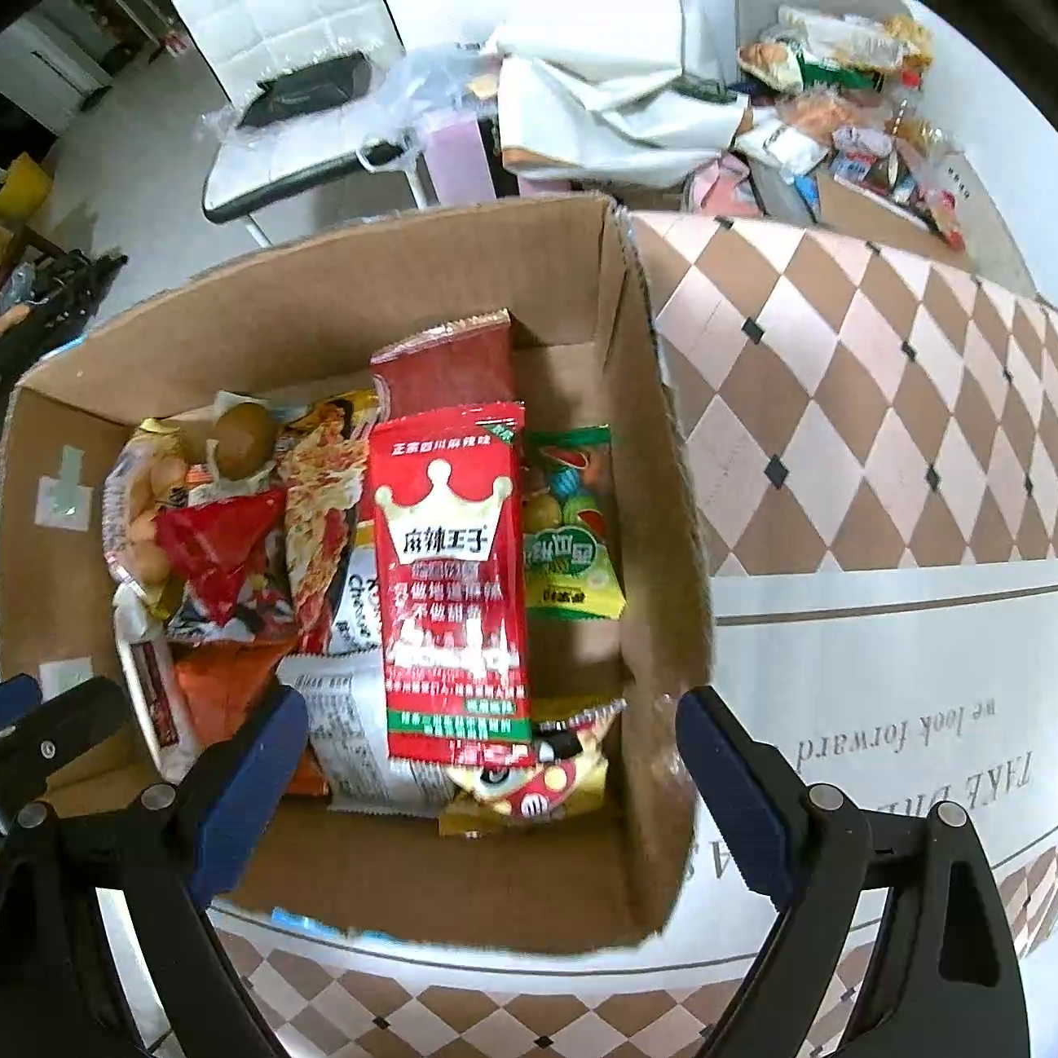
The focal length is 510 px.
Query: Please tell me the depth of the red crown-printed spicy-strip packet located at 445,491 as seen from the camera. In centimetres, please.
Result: Around 17.5 centimetres
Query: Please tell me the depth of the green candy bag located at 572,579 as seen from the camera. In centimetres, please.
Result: Around 20.0 centimetres
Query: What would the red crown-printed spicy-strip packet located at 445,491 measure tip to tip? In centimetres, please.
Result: Around 13.4 centimetres
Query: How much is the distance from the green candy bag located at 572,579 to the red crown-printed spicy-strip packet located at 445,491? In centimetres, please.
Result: Around 6.4 centimetres
